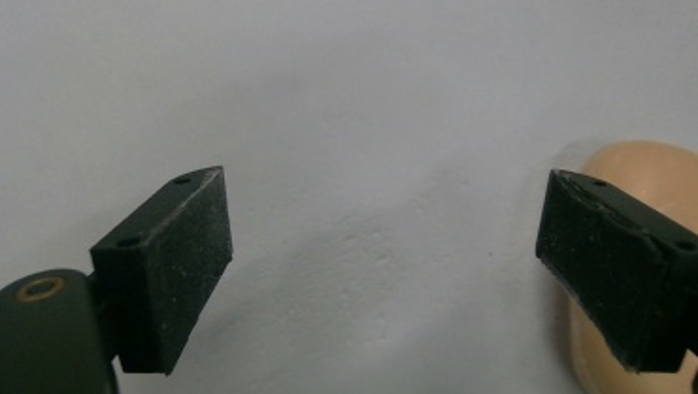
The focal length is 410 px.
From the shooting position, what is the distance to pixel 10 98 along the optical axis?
14.5cm

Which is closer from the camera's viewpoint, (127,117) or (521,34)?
(127,117)

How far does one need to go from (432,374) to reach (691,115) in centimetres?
15.7

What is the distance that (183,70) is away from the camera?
15.7 cm

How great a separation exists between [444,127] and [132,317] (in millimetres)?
123

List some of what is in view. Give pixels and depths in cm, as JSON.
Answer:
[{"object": "roll", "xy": [685, 191], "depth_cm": 12.8}]

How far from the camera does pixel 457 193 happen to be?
5.73 inches

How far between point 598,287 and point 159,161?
13.3 centimetres

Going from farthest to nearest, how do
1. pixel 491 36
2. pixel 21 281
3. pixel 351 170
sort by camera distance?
pixel 491 36
pixel 351 170
pixel 21 281

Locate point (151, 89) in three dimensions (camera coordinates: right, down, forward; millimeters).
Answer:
(-72, -39, 152)

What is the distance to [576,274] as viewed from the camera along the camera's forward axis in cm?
8.9

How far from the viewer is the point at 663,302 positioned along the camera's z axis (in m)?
0.068

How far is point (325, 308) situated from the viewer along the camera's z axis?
4.94 inches

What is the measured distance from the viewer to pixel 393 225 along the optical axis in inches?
5.45

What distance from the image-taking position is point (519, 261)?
5.38 inches

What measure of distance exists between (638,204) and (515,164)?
0.072 m

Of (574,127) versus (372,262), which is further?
(574,127)

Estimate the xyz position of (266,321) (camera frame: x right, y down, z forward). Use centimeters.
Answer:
(-2.4, 3.7, 12.2)
